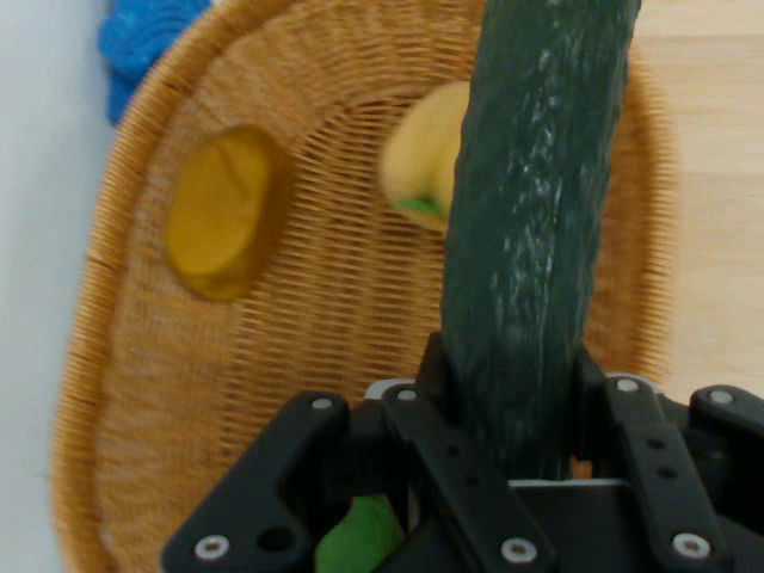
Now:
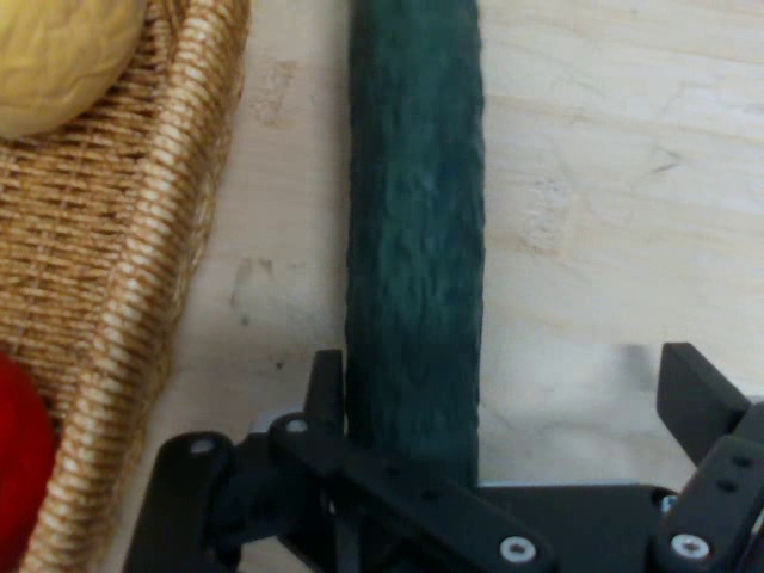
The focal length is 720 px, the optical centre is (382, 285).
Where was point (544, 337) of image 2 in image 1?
out of view
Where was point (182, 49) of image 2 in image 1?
[656, 222]
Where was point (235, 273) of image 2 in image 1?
hidden
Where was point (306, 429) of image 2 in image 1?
on the gripper
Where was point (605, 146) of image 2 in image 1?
out of view
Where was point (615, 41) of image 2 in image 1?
out of view
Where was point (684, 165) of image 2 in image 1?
out of view
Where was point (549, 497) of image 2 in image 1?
on the gripper
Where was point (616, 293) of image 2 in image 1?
out of view
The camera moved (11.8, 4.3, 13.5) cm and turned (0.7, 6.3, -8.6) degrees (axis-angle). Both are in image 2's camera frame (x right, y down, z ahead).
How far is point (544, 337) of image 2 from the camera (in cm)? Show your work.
Match in image 1: out of view, so can't triangulate
Estimated depth ≈ 20.5 cm
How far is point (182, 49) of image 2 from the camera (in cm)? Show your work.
Match in image 1: (656, 222)
Lens distortion: small
Corrected for the turn = (656, 222) rotated by (-0.7, -6.3, 8.6) degrees = (574, 267)
Parallax in x = 574 − 182 = 392 px
Pixels from centre = 574 − 382 = 192 px
Depth = (focal length × move right − pixels from centre × move ahead) ÷ parallax = (720 × 11.8 − 192 × 13.5) ÷ 392 = (8496 − 2592) ÷ 392 = 5904 ÷ 392 = 15.1 cm
